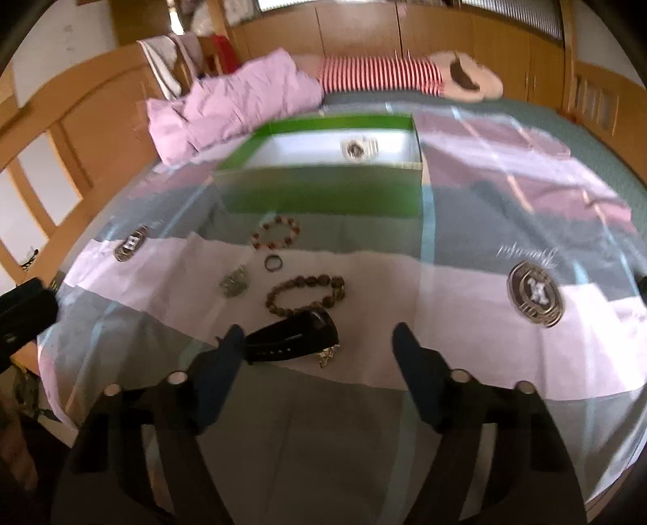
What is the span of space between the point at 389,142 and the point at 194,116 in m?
0.57

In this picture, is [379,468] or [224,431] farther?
[224,431]

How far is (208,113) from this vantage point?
57.7 cm

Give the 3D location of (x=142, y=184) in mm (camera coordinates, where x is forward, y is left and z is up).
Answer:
(543, 497, 220)

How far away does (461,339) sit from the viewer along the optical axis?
0.580 feet

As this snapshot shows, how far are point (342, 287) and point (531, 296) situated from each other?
0.20 metres

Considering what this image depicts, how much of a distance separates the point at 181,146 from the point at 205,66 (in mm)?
569

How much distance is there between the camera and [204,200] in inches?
15.61

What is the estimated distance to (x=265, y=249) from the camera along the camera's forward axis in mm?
286

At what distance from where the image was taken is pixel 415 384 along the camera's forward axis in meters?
0.08

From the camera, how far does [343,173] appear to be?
0.850ft

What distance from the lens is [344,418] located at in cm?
15.5

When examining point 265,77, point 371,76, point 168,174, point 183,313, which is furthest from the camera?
point 371,76

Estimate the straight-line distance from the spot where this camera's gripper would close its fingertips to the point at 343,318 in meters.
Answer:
0.09

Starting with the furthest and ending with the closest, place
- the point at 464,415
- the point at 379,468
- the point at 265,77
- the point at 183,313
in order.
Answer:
the point at 265,77 > the point at 183,313 > the point at 379,468 > the point at 464,415

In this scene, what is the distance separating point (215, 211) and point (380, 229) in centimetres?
25.2

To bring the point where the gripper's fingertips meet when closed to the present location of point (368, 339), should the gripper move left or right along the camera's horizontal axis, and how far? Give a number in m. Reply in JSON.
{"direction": "right", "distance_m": 0.039}

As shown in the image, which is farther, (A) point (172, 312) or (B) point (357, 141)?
(B) point (357, 141)

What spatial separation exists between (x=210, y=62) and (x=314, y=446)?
4.373ft

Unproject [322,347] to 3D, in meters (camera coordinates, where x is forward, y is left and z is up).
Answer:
(0.181, -0.002, -0.064)

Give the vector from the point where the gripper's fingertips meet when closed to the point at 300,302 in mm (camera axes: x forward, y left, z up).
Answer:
(102, 20, -1)

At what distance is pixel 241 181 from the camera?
302mm

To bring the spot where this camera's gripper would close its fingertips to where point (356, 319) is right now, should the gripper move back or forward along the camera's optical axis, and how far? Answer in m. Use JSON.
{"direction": "forward", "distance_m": 0.080}

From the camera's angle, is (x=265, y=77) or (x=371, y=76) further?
(x=371, y=76)

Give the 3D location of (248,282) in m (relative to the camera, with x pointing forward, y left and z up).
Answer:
(0.257, 0.076, -0.021)

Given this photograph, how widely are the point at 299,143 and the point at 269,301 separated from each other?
13.27 inches

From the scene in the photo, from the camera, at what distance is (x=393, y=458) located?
0.418 ft
